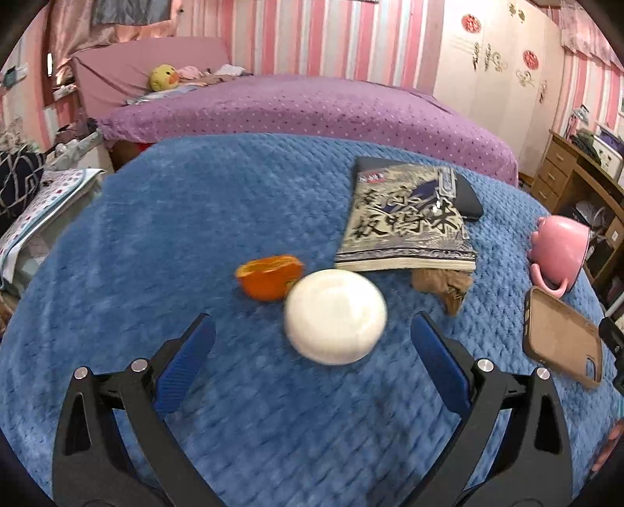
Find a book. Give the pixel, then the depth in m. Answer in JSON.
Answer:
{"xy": [406, 218], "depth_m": 0.157}

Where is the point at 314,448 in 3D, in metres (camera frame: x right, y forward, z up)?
(0.002, 0.088, -0.098)

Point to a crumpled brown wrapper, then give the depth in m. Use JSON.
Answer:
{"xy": [445, 287], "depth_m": 0.137}

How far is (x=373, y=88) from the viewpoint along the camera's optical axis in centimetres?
131.8

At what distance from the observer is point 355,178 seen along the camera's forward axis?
247 millimetres

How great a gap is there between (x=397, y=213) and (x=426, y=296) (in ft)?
0.211

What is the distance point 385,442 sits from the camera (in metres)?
0.089

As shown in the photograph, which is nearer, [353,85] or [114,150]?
[114,150]

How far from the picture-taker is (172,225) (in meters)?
0.190

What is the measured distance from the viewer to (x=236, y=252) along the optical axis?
17.6 cm

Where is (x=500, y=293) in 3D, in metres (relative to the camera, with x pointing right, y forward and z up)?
(0.164, 0.159, -0.039)

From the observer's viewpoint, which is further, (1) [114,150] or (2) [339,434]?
(1) [114,150]

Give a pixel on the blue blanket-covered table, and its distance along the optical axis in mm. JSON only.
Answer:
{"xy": [195, 218], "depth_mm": 198}

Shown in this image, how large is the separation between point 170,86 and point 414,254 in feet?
6.112

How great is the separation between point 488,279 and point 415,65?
2806 mm

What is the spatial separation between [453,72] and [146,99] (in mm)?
2373

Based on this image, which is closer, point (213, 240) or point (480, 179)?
point (213, 240)

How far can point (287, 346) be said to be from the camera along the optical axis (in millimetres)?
130

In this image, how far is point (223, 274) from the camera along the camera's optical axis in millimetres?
161

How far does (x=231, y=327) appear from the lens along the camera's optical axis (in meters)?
0.134
